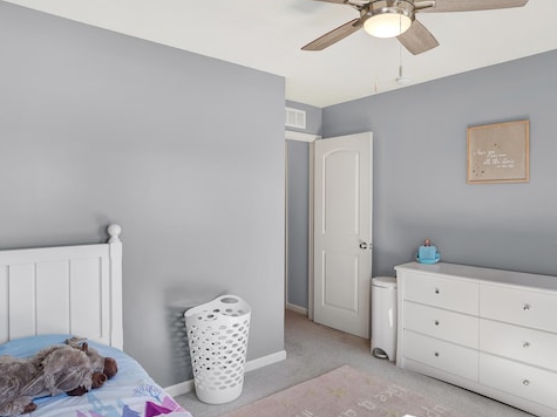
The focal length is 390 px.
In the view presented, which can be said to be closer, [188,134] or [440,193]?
[188,134]

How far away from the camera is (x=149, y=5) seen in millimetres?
2200

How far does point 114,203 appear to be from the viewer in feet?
8.42

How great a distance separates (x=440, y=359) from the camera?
117 inches

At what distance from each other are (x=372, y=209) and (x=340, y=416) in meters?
2.05

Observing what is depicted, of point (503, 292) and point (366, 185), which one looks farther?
point (366, 185)

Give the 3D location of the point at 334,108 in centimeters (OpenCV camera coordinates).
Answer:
(64, -114, 437)

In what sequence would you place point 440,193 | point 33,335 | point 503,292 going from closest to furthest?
point 33,335 → point 503,292 → point 440,193

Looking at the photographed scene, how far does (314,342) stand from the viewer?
3862mm

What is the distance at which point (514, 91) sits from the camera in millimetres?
2949

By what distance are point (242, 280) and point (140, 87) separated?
64.7 inches

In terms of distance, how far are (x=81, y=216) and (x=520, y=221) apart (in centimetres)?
313

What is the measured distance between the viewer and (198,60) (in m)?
2.92

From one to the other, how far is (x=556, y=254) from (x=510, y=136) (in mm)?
950

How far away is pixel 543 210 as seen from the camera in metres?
2.80

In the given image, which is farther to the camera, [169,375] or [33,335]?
[169,375]

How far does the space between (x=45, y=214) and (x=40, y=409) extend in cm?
113

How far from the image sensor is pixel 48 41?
2.33m

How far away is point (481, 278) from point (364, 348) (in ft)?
4.59

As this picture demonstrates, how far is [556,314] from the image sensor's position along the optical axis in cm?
237

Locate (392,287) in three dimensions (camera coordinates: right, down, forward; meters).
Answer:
(1.01, 0.70, 3.40)

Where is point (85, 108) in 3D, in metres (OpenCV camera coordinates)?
(-1.20, -0.62, 2.45)

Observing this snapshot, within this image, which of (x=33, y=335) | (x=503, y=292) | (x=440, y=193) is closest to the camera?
(x=33, y=335)
